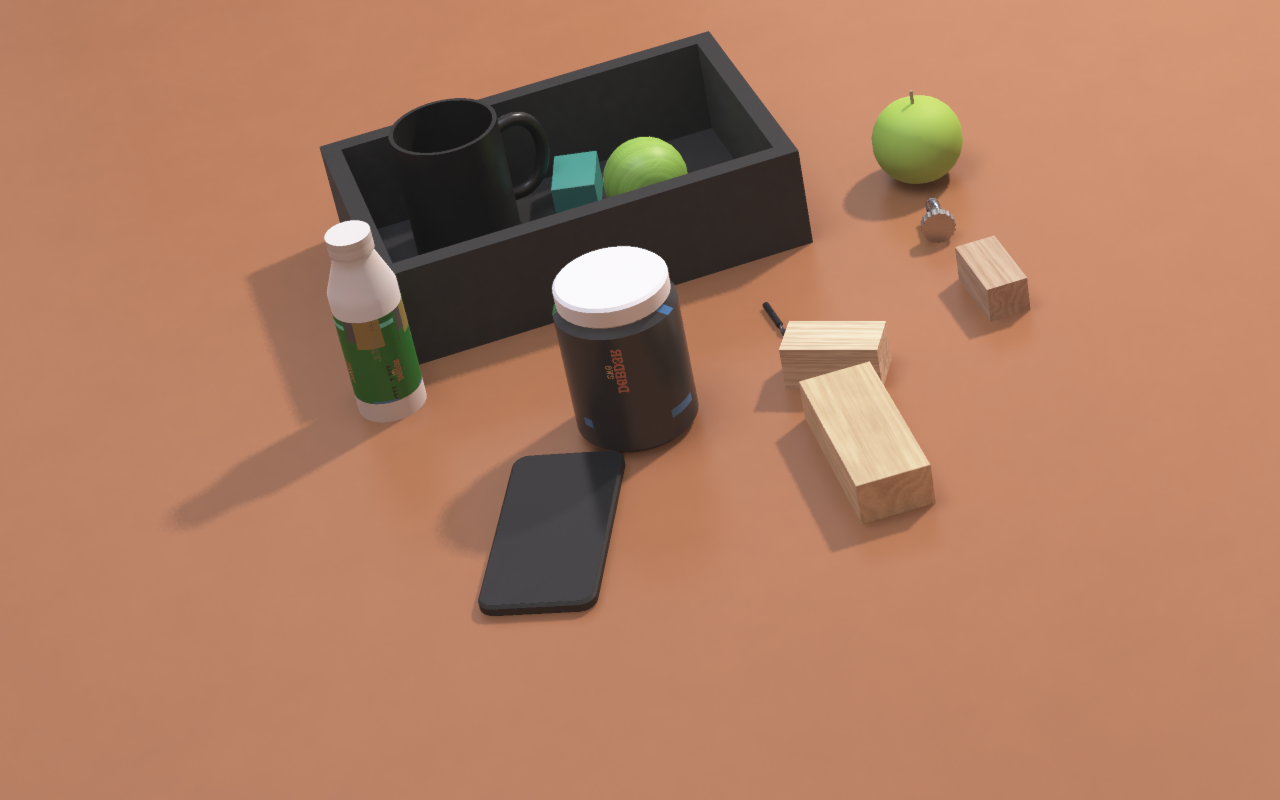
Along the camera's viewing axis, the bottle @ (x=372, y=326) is 183 cm out.
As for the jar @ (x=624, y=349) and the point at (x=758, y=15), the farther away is the point at (x=758, y=15).
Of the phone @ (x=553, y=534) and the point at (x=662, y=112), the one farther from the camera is the point at (x=662, y=112).
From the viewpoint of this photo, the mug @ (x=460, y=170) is 196 cm away.
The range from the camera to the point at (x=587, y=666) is 163 cm.
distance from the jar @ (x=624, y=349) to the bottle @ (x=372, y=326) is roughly 18 cm
